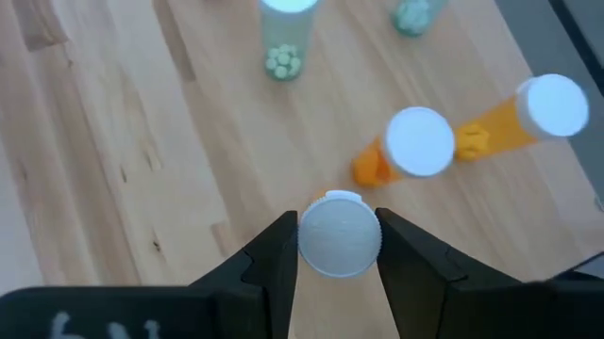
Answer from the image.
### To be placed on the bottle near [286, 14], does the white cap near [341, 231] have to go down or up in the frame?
Up.

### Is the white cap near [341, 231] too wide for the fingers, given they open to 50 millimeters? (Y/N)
N.

